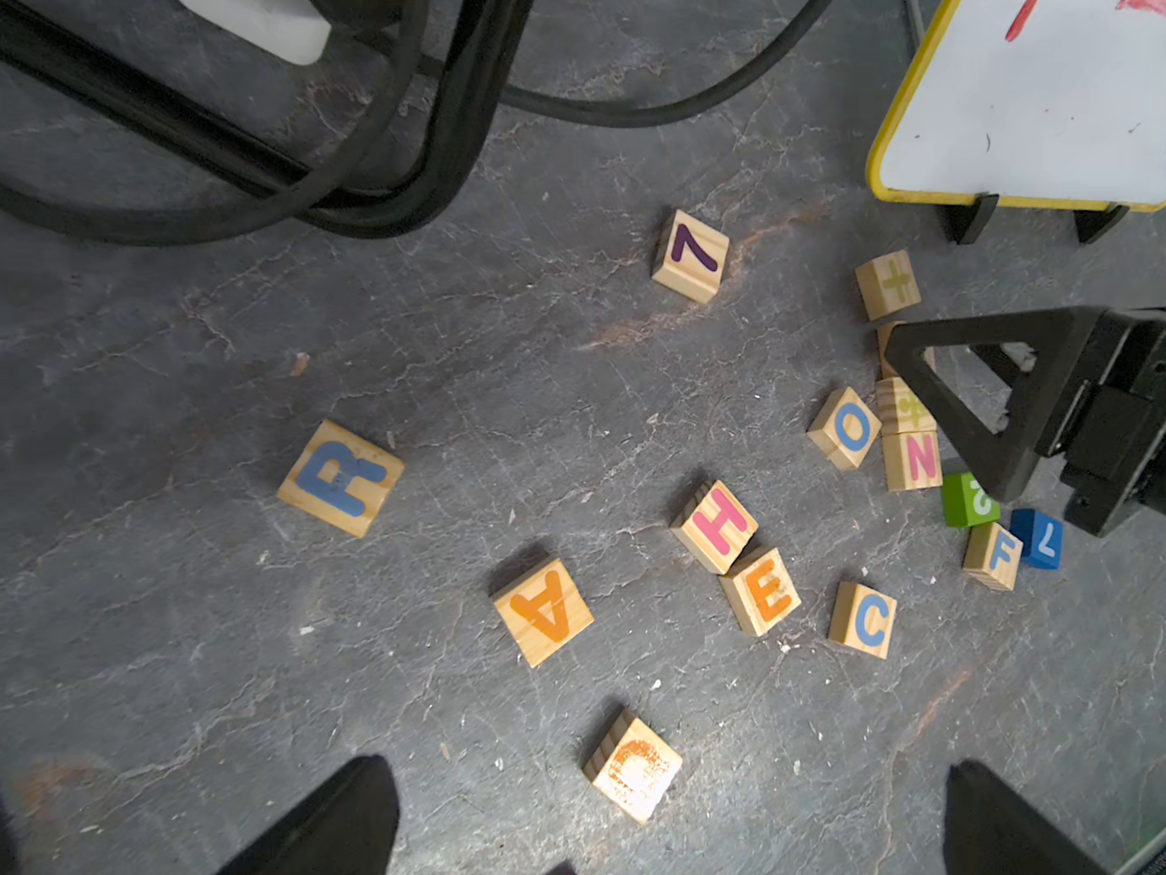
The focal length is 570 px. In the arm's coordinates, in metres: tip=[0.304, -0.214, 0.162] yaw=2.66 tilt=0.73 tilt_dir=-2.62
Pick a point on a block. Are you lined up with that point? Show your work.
Block: pixel (344, 475)
Going straight down, the gripper lands at: (503, 654)
Gap right in the image ≈ -0.058 m
Gap up in the image ≈ 0.063 m
Image right, in the arm's axes = (cos(yaw), sin(yaw)) = (cos(2.66), sin(2.66)) = (-0.886, 0.463)
Image up, in the arm's axes = (-sin(yaw), cos(yaw)) = (-0.463, -0.886)
Move = gap right * image right + gap up * image up = -0.058 * (-0.886, 0.463) + 0.063 * (-0.463, -0.886) = (0.022, -0.083) m
Goal = tip + move = (0.304, -0.214) + (0.022, -0.083) = (0.326, -0.297) m
Distance to move = sqrt(0.022^2 + (-0.083)^2) = 0.086 m
Lined up (within 0.02 m)? 0.086 >= 0.02, so no
